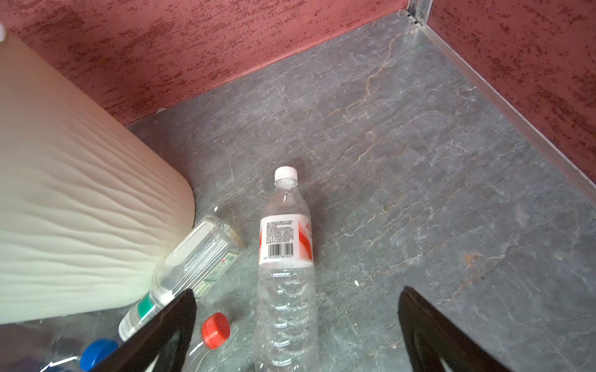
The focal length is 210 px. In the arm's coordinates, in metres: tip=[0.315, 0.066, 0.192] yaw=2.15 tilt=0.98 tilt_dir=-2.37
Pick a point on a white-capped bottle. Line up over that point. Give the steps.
White-capped bottle: pixel (286, 258)
Where the gripper would land: (333, 298)
Error right in the picture ≈ -0.041 m
Error up in the picture ≈ 0.036 m
Picture right, in the arm's axes = (cos(yaw), sin(yaw)) = (cos(2.15), sin(2.15)) = (-0.547, 0.837)
Picture up, in the arm's axes = (-sin(yaw), cos(yaw)) = (-0.837, -0.547)
Move = error right * picture right + error up * picture up = -0.041 * (-0.547, 0.837) + 0.036 * (-0.837, -0.547) = (-0.008, -0.054) m
Goal = tip + move = (0.315, 0.066) + (-0.008, -0.054) = (0.307, 0.012) m
Distance to move = sqrt((-0.008)^2 + (-0.054)^2) = 0.055 m
Already lined up (within 0.02 m)? 0.055 >= 0.02, so no
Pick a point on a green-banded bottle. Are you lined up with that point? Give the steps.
Green-banded bottle: pixel (193, 261)
Where the gripper would land: (333, 298)
Error right in the picture ≈ -0.158 m
Error up in the picture ≈ 0.039 m
Picture right, in the arm's axes = (cos(yaw), sin(yaw)) = (cos(2.15), sin(2.15)) = (-0.547, 0.837)
Picture up, in the arm's axes = (-sin(yaw), cos(yaw)) = (-0.837, -0.547)
Move = error right * picture right + error up * picture up = -0.158 * (-0.547, 0.837) + 0.039 * (-0.837, -0.547) = (0.054, -0.154) m
Goal = tip + move = (0.315, 0.066) + (0.054, -0.154) = (0.369, -0.088) m
Distance to move = sqrt(0.054^2 + (-0.154)^2) = 0.163 m
Lined up (within 0.02 m)? 0.163 >= 0.02, so no
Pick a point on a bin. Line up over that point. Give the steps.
Bin: pixel (64, 210)
Where the gripper would land: (333, 298)
Error right in the picture ≈ -0.202 m
Error up in the picture ≈ 0.064 m
Picture right, in the arm's axes = (cos(yaw), sin(yaw)) = (cos(2.15), sin(2.15)) = (-0.547, 0.837)
Picture up, in the arm's axes = (-sin(yaw), cos(yaw)) = (-0.837, -0.547)
Move = error right * picture right + error up * picture up = -0.202 * (-0.547, 0.837) + 0.064 * (-0.837, -0.547) = (0.057, -0.204) m
Goal = tip + move = (0.315, 0.066) + (0.057, -0.204) = (0.372, -0.138) m
Distance to move = sqrt(0.057^2 + (-0.204)^2) = 0.212 m
Already lined up (within 0.02 m)? 0.212 >= 0.02, so no
